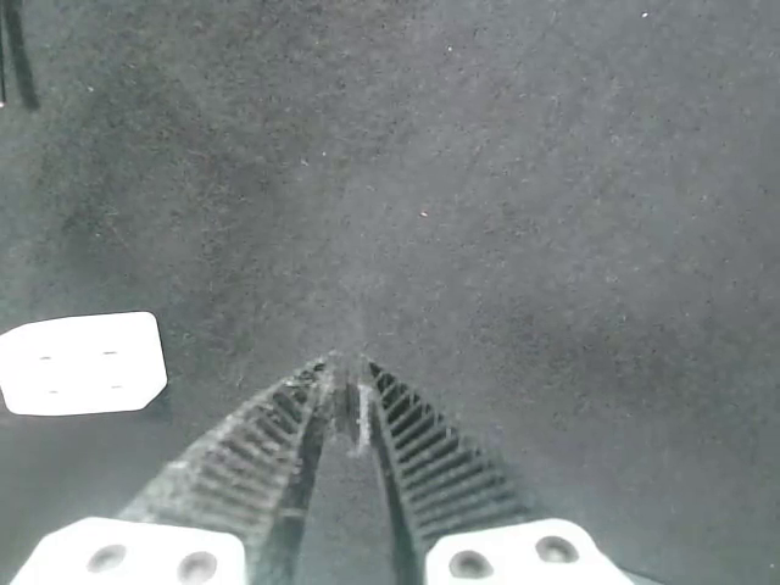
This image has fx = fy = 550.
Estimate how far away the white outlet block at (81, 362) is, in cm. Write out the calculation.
Physical span ≈ 3.7 cm
Endpoints: (78, 317), (86, 413)
Apparent span = √((86 − 78)² + (413 − 317)²) = 96 px
Depth = focal length × physical span ÷ apparent span = 550 × 3.7 ÷ 96 = 21.2 cm
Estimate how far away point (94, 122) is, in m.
0.183
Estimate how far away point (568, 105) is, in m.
0.177
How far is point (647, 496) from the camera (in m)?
0.211
